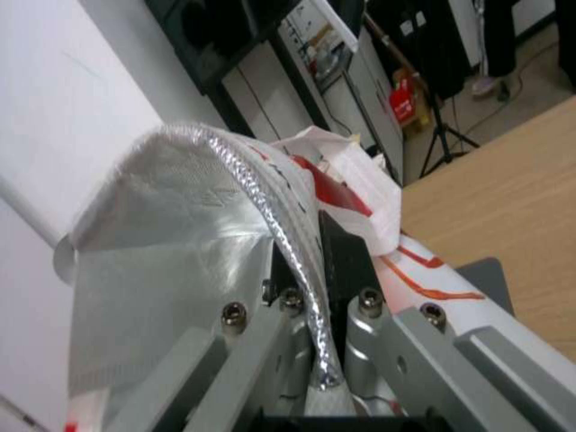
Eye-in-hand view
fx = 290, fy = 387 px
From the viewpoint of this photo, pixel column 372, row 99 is 1.91 meters away.
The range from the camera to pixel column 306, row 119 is 1.35 meters.
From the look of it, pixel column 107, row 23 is 0.76 meters from the camera.
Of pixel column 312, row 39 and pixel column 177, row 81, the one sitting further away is pixel column 312, row 39.
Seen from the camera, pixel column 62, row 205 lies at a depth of 1.13 meters.
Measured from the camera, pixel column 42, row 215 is 1.20 meters away.
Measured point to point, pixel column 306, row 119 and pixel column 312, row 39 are 0.88 meters apart.
